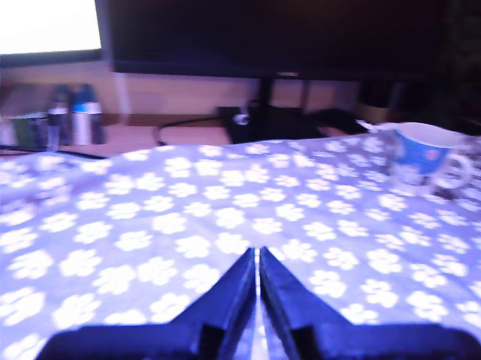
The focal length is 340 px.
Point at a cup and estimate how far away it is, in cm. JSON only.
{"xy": [426, 148], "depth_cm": 44.4}
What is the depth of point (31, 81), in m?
0.574
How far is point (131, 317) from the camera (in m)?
0.277
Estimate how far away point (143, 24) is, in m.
0.469
